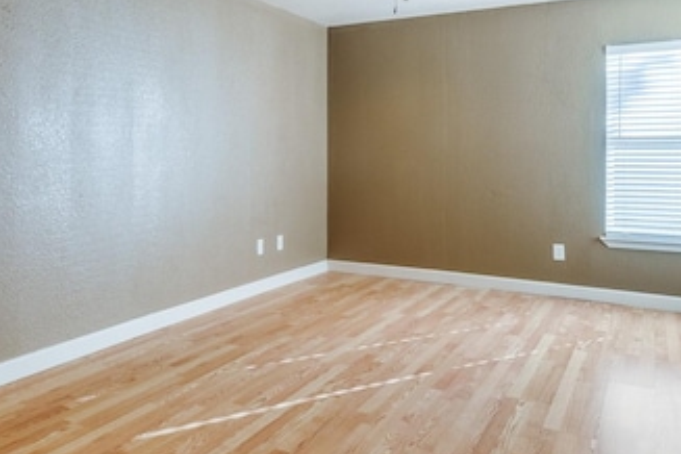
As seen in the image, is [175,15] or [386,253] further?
[386,253]

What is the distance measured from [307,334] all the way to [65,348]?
4.75 feet

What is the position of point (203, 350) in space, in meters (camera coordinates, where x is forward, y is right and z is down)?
(3.52, -0.80, 0.70)

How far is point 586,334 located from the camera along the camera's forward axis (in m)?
4.17

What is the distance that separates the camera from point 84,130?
10.7 ft

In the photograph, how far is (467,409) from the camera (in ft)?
9.53

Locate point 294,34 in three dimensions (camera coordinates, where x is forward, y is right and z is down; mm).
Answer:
(5278, -419, -1723)

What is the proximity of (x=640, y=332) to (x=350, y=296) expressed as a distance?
197cm

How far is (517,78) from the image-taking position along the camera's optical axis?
514 centimetres

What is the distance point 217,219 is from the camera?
4.46m

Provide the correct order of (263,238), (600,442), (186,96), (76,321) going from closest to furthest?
(600,442)
(76,321)
(186,96)
(263,238)

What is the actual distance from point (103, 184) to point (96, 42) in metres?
0.82

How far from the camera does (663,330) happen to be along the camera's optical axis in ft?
14.3

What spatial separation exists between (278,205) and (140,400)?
2621 mm

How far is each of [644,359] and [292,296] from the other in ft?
7.90

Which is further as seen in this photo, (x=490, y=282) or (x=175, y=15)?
(x=490, y=282)

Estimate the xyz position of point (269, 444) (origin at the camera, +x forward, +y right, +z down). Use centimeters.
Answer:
(246, -29, 84)

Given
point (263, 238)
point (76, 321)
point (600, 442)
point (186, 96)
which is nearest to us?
point (600, 442)

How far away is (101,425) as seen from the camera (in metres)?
2.53

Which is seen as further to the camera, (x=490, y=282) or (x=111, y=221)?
(x=490, y=282)

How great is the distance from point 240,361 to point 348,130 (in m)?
3.04

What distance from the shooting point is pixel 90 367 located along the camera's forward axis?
3183 millimetres

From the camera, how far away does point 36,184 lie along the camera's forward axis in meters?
3.01
